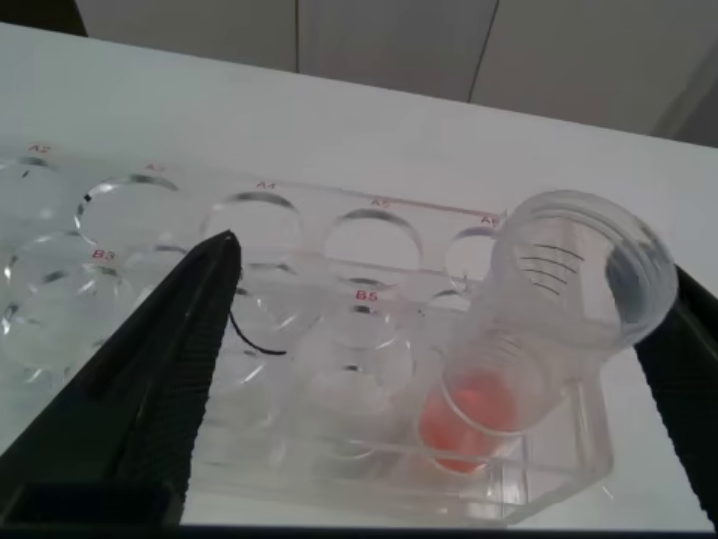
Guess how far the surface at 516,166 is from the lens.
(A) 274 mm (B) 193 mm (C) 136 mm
(A) 274 mm
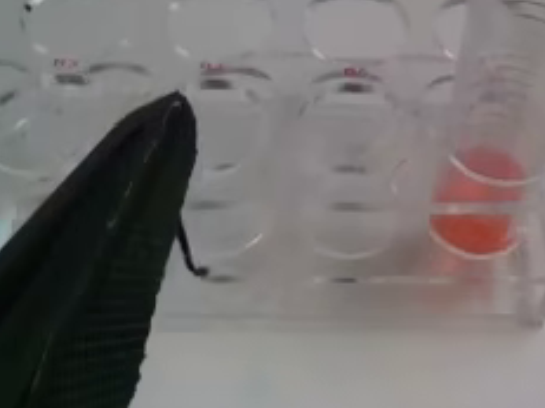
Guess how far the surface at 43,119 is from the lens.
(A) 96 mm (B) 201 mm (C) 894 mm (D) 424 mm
(B) 201 mm
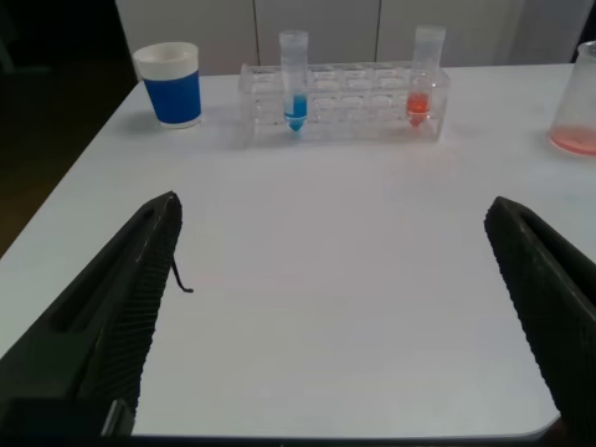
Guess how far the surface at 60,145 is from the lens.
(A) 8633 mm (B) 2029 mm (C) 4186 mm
(B) 2029 mm
